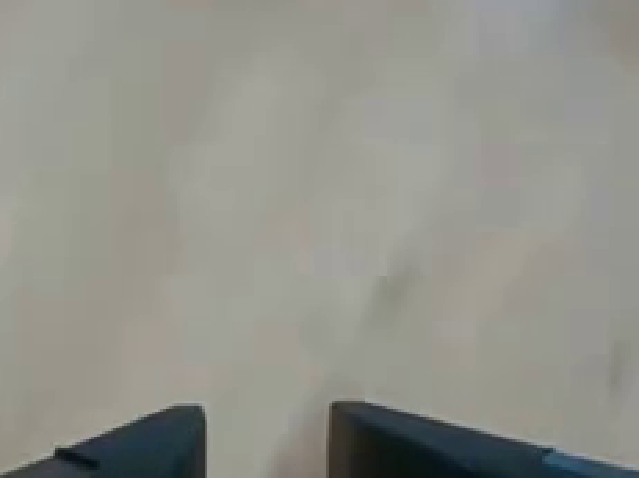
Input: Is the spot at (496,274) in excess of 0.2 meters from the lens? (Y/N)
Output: Y
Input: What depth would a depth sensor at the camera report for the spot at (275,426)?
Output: That's 0.356 meters.
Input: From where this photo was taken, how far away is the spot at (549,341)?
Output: Its depth is about 0.361 meters.
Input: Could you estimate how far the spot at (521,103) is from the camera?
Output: Maybe 0.373 meters.
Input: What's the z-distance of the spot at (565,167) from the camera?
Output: It's 0.370 meters away.
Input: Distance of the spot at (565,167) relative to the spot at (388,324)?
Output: 0.092 meters or so.
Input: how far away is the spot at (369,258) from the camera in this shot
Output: It's 0.365 meters away.
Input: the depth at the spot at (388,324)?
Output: About 0.361 meters from the camera.
